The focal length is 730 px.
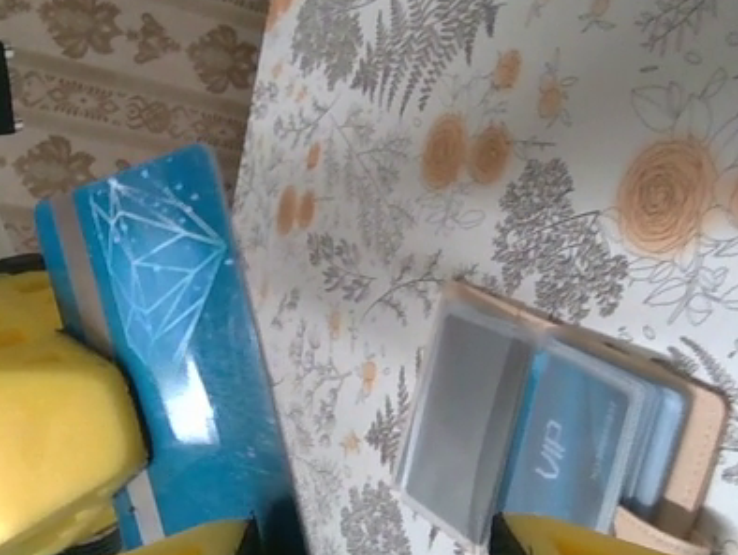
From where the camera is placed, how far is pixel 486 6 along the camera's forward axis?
35.9 centimetres

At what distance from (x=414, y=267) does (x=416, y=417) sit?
3.45 inches

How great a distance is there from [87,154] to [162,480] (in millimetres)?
648

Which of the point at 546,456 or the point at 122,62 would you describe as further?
the point at 122,62

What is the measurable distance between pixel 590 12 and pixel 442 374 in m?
0.162

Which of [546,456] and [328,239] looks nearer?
[546,456]

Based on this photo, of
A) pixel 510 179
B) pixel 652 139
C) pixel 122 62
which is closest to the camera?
pixel 652 139

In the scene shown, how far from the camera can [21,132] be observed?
665 mm

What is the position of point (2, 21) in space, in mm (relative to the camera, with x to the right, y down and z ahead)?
(-325, -227, 643)

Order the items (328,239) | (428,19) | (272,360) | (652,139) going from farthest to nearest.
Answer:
(272,360), (328,239), (428,19), (652,139)

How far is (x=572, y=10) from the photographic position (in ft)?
0.990

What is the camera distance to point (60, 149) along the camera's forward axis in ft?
2.236

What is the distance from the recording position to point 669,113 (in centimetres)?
25.1

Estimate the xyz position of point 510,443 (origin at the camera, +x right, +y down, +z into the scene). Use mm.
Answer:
(55, 64, 283)

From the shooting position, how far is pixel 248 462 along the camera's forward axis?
0.094 meters

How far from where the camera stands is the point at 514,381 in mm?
286

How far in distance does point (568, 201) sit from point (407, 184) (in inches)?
5.17

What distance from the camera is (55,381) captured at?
105 mm

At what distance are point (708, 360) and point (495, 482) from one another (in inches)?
3.93

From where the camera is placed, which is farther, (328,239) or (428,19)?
(328,239)

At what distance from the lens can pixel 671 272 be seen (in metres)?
0.243

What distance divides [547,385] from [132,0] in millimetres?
590

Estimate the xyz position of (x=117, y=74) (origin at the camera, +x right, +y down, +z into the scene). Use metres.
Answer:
(-0.240, -0.193, 0.692)
